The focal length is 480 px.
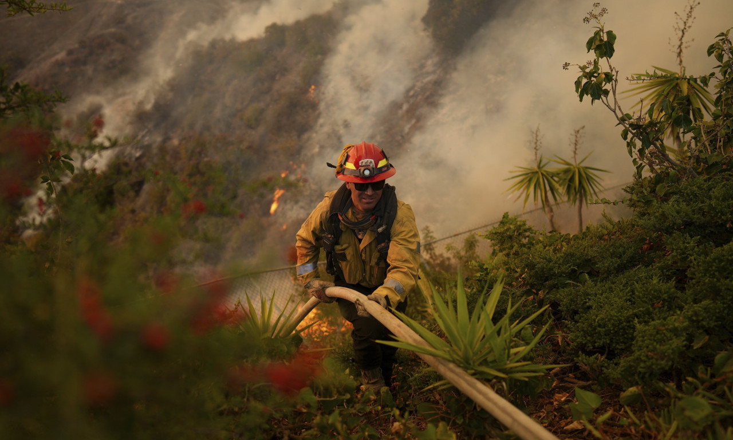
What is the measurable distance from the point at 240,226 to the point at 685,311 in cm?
1266

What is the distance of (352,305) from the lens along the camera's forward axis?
3840mm

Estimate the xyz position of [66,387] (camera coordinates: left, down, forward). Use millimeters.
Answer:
(737, 409, 1165)

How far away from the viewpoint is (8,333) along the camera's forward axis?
1.25m

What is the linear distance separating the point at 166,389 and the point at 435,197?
10.6 metres

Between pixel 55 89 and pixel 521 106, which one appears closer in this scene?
pixel 55 89

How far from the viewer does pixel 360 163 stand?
3422 millimetres

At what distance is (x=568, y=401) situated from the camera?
2.82m

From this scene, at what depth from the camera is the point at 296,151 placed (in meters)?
14.1

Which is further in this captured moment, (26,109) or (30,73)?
(30,73)

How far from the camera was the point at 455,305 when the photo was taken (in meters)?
4.19

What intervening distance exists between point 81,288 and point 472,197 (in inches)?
416

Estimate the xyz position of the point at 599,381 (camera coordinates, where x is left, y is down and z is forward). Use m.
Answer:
(-1.37, 0.95, 2.79)

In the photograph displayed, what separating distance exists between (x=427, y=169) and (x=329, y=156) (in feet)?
10.1

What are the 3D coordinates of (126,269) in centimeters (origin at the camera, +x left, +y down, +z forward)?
(68, 14, 135)

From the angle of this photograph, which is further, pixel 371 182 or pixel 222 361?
pixel 371 182

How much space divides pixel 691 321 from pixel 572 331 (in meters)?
0.75

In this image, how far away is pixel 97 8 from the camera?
15.6m

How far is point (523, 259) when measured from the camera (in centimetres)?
411

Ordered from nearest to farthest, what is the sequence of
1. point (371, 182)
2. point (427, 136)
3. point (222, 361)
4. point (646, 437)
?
point (222, 361), point (646, 437), point (371, 182), point (427, 136)

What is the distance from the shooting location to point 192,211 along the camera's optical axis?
155cm

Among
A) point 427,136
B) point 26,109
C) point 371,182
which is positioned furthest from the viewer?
point 427,136

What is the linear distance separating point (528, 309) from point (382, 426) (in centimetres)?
137
